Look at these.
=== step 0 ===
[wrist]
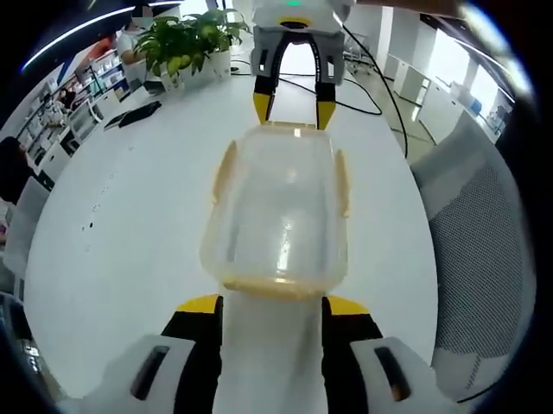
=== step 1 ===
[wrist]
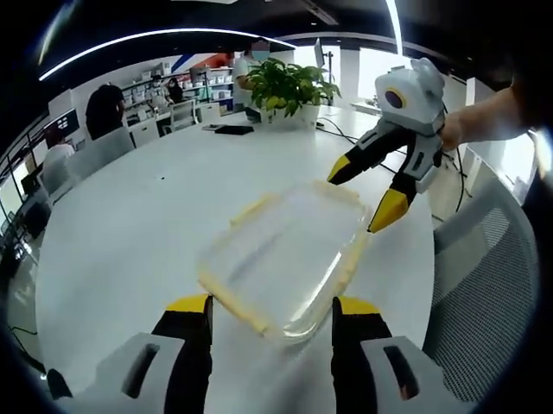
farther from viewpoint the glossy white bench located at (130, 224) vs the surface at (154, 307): The glossy white bench located at (130, 224).
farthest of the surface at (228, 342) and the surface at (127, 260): The surface at (127, 260).
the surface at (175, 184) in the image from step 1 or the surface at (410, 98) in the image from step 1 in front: The surface at (410, 98) in the image from step 1.
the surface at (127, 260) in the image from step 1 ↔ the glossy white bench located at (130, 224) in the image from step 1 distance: 9.4cm.
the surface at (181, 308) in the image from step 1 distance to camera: 8.1cm.
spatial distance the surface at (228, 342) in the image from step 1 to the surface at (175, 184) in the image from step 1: 34.6cm.
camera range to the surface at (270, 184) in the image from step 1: 35.5cm.
